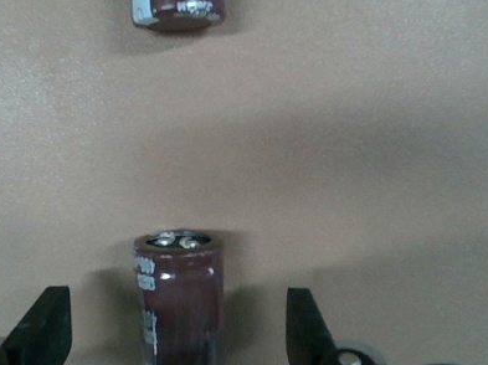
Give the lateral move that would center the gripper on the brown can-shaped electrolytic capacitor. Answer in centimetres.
The TCP must translate sideways to align with the brown can-shaped electrolytic capacitor, by 0.2 cm to the right.
